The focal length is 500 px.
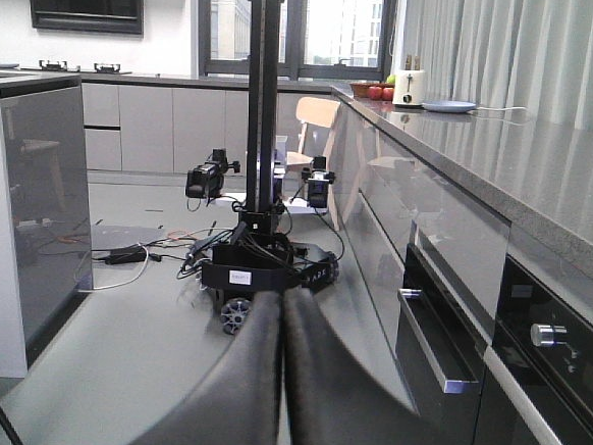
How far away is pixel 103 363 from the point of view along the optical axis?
5.676 feet

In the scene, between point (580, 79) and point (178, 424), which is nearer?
point (178, 424)

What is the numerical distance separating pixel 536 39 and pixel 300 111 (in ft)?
4.889

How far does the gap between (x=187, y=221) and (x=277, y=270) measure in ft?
4.565

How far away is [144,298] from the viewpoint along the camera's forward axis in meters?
2.169

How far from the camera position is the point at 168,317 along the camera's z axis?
6.671 feet

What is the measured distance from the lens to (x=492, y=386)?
91.8 cm

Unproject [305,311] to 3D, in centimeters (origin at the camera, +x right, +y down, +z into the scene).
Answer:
(0.2, 1.8, 10.4)

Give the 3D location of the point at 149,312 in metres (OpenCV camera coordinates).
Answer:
(-0.598, 0.365, 2.059)

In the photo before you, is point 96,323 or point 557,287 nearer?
point 557,287

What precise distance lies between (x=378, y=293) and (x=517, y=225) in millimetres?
1170

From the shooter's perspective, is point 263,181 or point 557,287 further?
point 263,181

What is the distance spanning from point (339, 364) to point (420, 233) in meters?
1.343

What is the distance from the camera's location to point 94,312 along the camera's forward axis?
2043mm

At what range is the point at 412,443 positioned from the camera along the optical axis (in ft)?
0.205

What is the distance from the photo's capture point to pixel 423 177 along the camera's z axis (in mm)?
1358

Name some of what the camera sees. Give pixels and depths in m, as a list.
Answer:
- glossy grey cabinet (40, 210): 1.681 m
- oven (548, 362): 0.743 m

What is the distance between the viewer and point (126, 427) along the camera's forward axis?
146.5 cm
